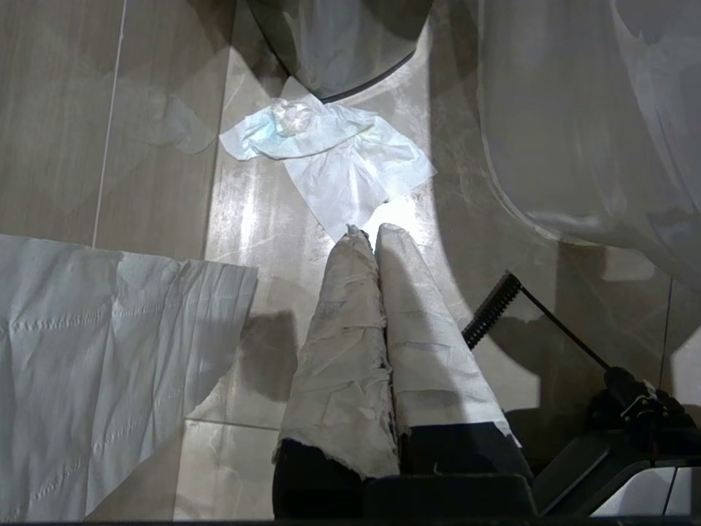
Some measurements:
Question: what depth is the tissue @ <334, 156> at
Use a full sentence.
Answer: The tissue @ <334, 156> is at a depth of 64.0cm.

Question: Could you work out the distance between the large paper sheet @ <28, 351> and the tissue @ <334, 156>? Use a full sentence.
Answer: Going straight from the large paper sheet @ <28, 351> to the tissue @ <334, 156> covers 53.8cm.

Question: Can you tell how far the point at <481, 188> is from the camera? Use a full sentence.
Answer: In camera coordinates, the point at <481, 188> has a depth of 65.9cm.

Question: Need to know how much deeper the point at <661, 166> is than the large paper sheet @ <28, 351>. Use a full sentence.
Answer: Depth-wise, the point at <661, 166> exceeds the large paper sheet @ <28, 351> by 15.3cm.

